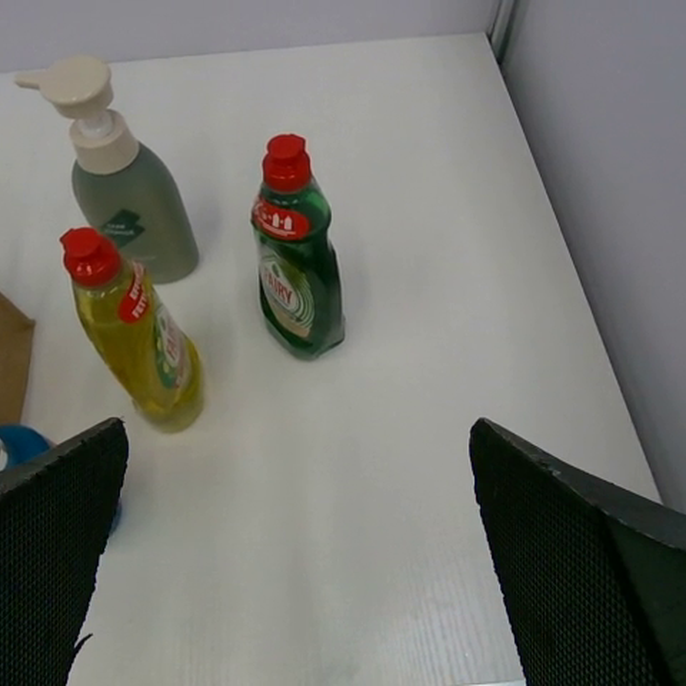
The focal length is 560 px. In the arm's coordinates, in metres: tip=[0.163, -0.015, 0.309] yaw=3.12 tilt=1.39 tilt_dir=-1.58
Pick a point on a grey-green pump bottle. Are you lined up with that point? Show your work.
Grey-green pump bottle: pixel (126, 192)
Where the gripper would land if it went straight down: (316, 577)
Gap right in the image ≈ -0.144 m
Gap up in the image ≈ 0.264 m
Image right, in the arm's axes = (cos(yaw), sin(yaw)) = (cos(3.12), sin(3.12)) = (-1.000, 0.022)
Image up, in the arm's axes = (-sin(yaw), cos(yaw)) = (-0.022, -1.000)
Move = gap right · image right + gap up · image up = -0.144 · (-1.000, 0.022) + 0.264 · (-0.022, -1.000) = (0.138, -0.267) m
New position = tip + move = (0.163, -0.015) + (0.138, -0.267) = (0.301, -0.282) m
Distance to move = √(0.138² + (-0.267)²) = 0.301 m
Lined up (within 0.02 m)? 0.301 ≥ 0.02, so no
